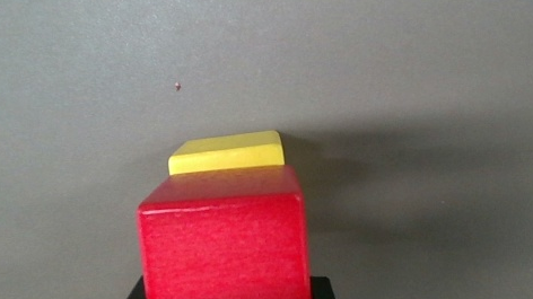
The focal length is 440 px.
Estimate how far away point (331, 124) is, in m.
0.235
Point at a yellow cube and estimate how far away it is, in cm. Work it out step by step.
Location: (247, 150)
Endpoints: (170, 157), (281, 147)
Apparent size = √((281 − 170)² + (157 − 147)²) = 111 px
Physical size ≈ 4.8 cm
Depth = focal length × physical size ÷ apparent size = 440 × 4.8 ÷ 111 = 19.0 cm
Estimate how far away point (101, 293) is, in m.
0.246
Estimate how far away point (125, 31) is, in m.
0.227
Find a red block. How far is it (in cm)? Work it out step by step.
Location: (221, 232)
Endpoints: (144, 267), (307, 253)
Apparent size = √((307 − 144)² + (267 − 253)²) = 164 px
Physical size ≈ 5.1 cm
Depth = focal length × physical size ÷ apparent size = 440 × 5.1 ÷ 164 = 13.7 cm
